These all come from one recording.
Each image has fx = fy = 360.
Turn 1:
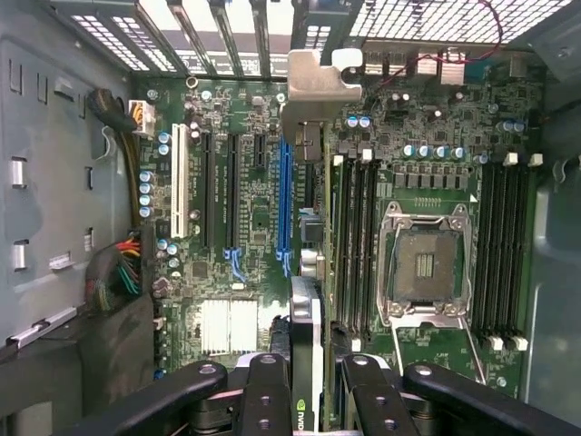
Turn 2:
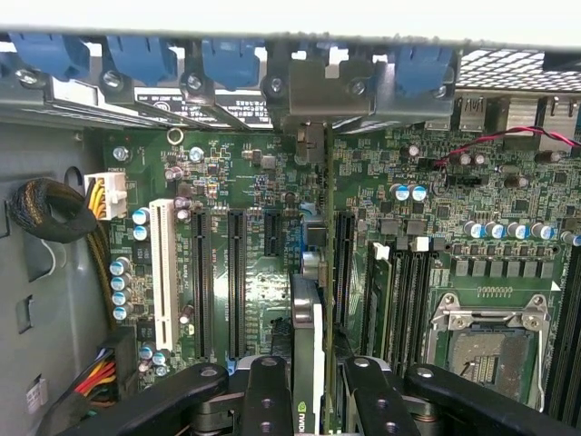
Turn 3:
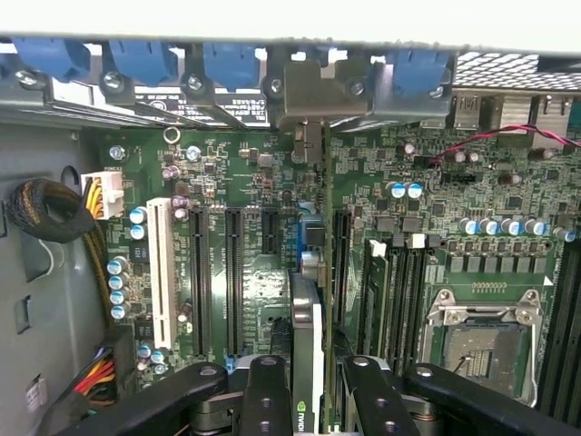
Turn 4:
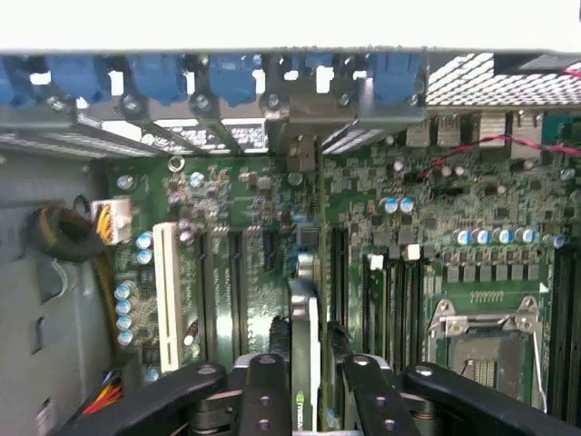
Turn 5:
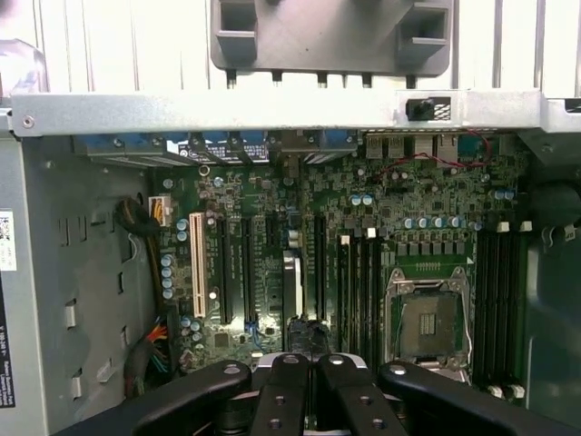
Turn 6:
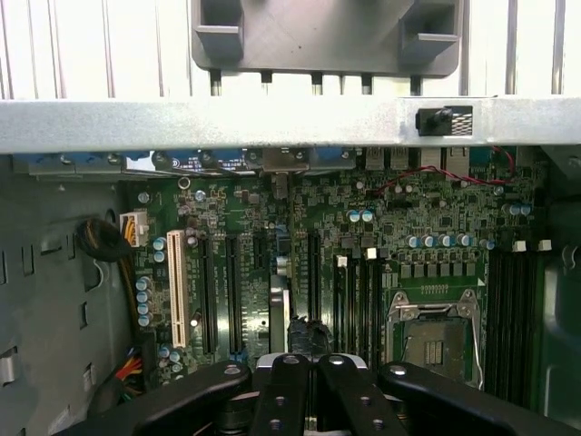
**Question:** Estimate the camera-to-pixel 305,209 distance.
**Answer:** around 27.0 cm

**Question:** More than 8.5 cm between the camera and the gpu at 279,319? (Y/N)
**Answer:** Y

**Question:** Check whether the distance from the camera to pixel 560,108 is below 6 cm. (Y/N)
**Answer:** N

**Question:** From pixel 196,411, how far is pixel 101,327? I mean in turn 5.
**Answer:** around 15.9 cm

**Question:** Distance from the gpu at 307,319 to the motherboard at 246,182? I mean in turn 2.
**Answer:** around 9.9 cm

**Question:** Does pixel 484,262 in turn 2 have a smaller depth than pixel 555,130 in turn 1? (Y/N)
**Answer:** Y

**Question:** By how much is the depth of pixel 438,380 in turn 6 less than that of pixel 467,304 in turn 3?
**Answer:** 12.5 cm

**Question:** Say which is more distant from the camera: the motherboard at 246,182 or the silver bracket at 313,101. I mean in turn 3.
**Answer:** the motherboard

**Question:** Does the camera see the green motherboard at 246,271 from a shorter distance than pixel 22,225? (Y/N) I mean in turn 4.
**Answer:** N

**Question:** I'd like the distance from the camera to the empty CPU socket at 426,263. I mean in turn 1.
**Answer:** around 29.2 cm

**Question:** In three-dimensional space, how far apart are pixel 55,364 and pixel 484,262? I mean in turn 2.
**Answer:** around 23.6 cm

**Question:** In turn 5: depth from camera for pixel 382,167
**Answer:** around 30.3 cm

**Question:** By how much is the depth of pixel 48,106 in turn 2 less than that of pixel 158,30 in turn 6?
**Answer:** 18.1 cm

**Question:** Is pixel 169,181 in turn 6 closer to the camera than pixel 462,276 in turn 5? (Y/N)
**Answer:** Y

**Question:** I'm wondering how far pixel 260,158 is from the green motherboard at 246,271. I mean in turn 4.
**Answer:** around 6.9 cm

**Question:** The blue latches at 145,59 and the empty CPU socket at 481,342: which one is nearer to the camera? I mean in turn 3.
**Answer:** the blue latches

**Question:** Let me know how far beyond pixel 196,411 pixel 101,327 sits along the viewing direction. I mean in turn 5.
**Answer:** around 12.8 cm

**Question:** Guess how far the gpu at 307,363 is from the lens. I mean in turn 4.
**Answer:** around 14.2 cm

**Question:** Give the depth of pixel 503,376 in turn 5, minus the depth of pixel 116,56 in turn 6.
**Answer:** 4.4 cm

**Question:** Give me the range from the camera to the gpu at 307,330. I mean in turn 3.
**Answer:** around 12.3 cm

